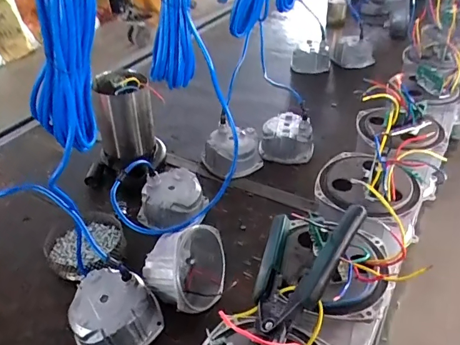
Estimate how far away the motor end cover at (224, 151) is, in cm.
98.6
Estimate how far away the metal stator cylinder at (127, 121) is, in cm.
95.6
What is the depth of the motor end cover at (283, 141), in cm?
101.4
